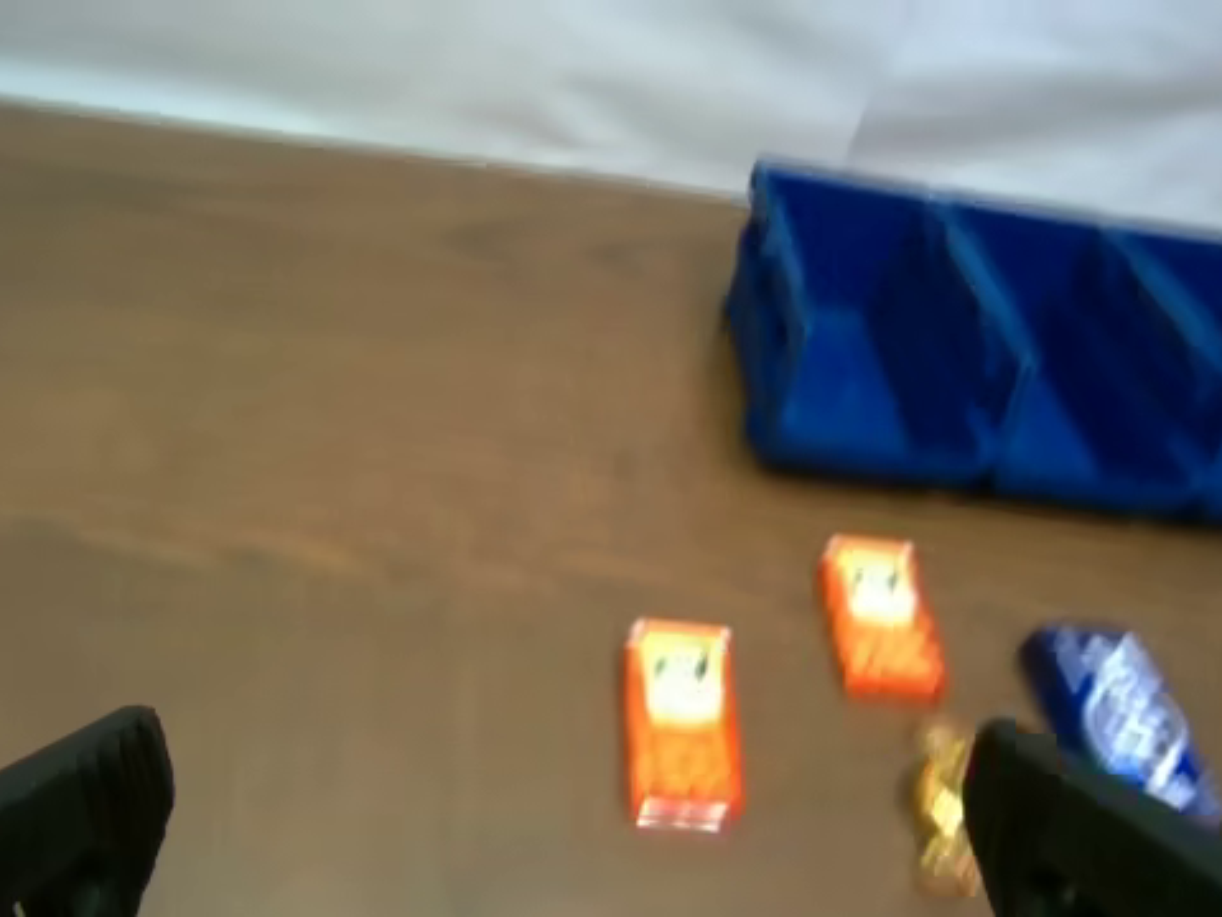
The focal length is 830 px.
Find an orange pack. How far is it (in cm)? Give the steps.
Location: (678, 653)
Opposite edges: (684, 622), (684, 826)
Apparent size = 826 - 622 = 204 px
True size ~ 7.1 cm
Depth = focal length * true size / apparent size = 830 * 7.1 / 204 = 28.9 cm
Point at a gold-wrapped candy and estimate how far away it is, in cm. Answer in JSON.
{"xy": [950, 874], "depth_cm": 26.7}
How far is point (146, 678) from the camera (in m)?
0.28
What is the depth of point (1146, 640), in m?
0.35
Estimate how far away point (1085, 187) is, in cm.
57.4
